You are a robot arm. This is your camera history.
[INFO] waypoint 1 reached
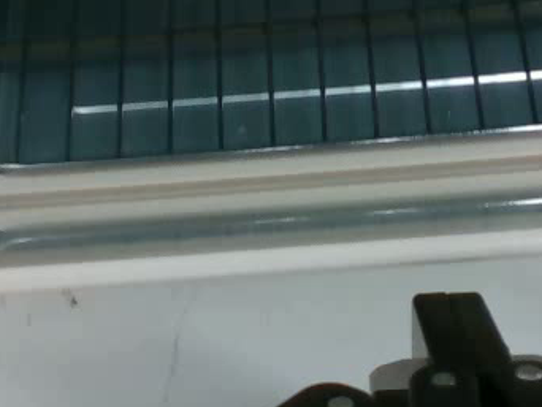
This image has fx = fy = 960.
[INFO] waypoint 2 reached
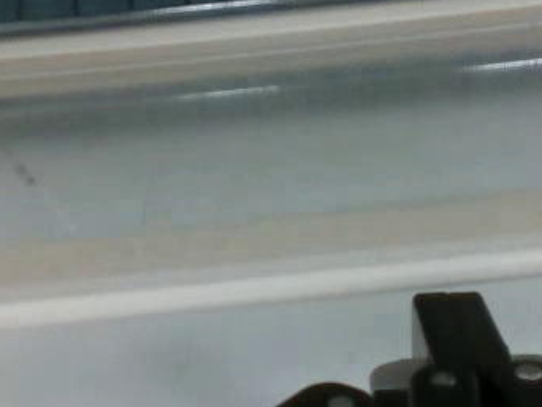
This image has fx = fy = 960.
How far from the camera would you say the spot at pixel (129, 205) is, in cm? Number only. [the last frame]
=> 41
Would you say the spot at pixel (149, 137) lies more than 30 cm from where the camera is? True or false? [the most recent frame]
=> true
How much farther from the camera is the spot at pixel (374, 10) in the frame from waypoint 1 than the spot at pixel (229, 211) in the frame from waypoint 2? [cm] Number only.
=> 6
